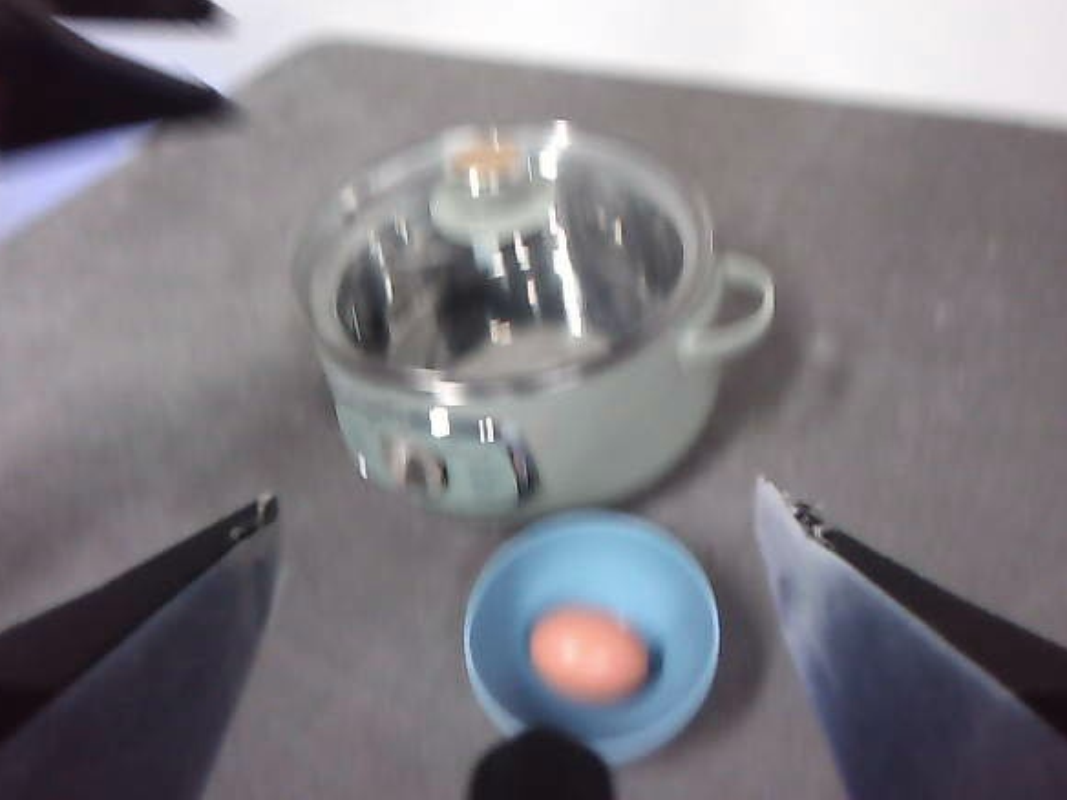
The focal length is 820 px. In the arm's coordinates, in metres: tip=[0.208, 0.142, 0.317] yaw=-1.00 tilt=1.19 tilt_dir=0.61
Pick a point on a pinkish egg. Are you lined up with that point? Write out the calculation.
Pinkish egg: at (587, 652)
Going straight down, the gripper lands: below the picture
Gap right in the picture ≈ 0.002 m
Gap up in the picture ≈ 0.113 m
Picture right, in the arm's axes = (cos(yaw), sin(yaw)) = (cos(-1.00), sin(-1.00)) = (0.540, -0.841)
Picture up, in the arm's axes = (-sin(yaw), cos(yaw)) = (0.841, 0.540)
Move = gap right * picture right + gap up * picture up = 0.002 * (0.540, -0.841) + 0.113 * (0.841, 0.540) = (0.096, 0.059) m
Goal = tip + move = (0.208, 0.142) + (0.096, 0.059) = (0.304, 0.201) m
Length of the move = sqrt(0.096^2 + 0.059^2) = 0.113 m
Lined up (within 0.02 m)? 0.113 >= 0.02, so no
